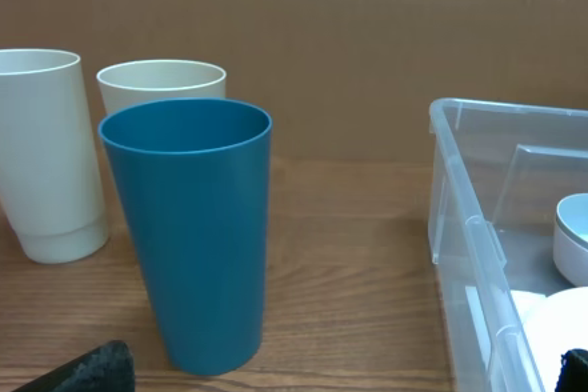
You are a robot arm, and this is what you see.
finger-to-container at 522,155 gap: 385 millimeters.
